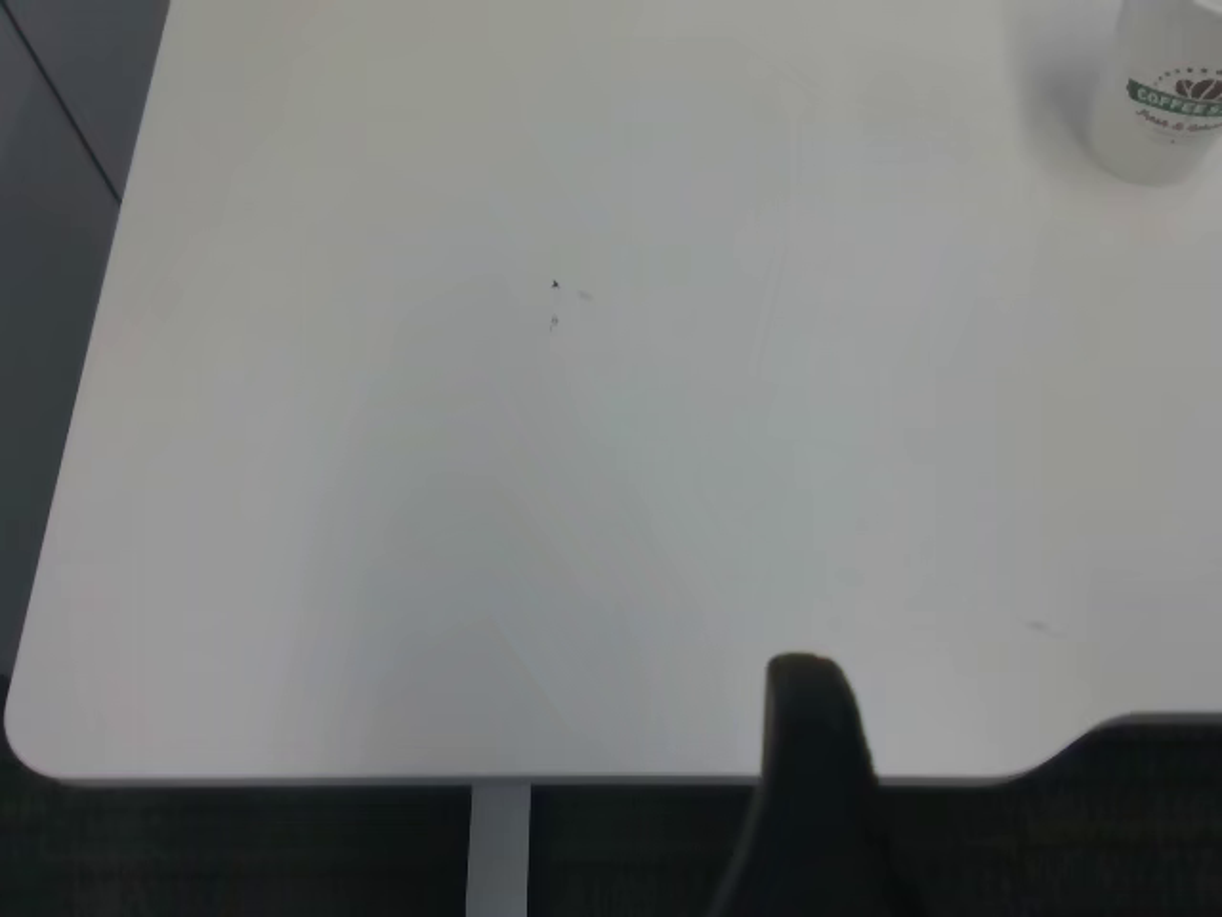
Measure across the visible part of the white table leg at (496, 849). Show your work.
Real size ≈ 6.2 cm
Edges: (468, 849), (527, 851)
Apparent size = √((527 − 468)² + (851 − 849)²) = 59 px
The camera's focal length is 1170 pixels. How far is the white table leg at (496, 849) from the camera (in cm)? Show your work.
Depth = focal length × real size / apparent size = 1170 × 6.2 / 59 = 122.9 cm
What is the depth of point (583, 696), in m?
0.50
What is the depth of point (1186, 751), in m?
1.26
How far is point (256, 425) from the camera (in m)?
0.56
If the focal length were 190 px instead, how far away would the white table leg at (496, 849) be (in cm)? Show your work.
Depth = focal length × real size / apparent size = 190 × 6.2 / 59 = 20.0 cm
